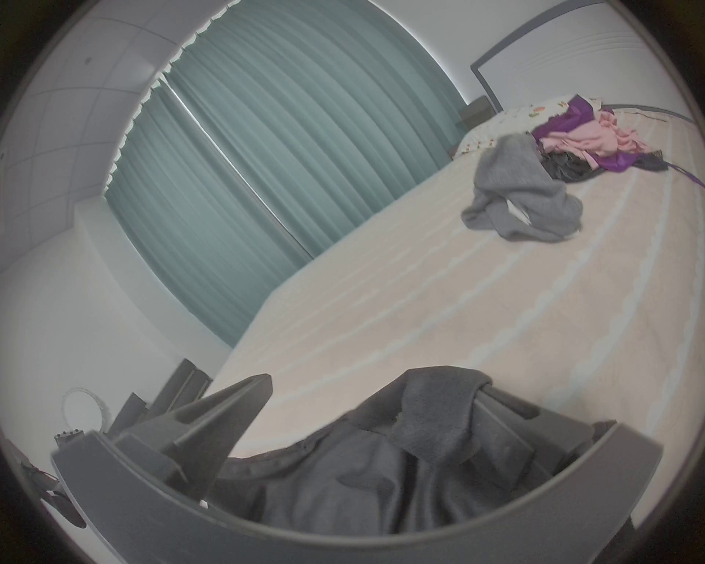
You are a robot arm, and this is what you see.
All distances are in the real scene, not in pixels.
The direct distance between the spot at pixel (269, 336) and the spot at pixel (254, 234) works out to 1155 millimeters.
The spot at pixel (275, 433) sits 229 millimeters from the camera.
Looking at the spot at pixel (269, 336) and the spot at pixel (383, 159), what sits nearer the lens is the spot at pixel (269, 336).
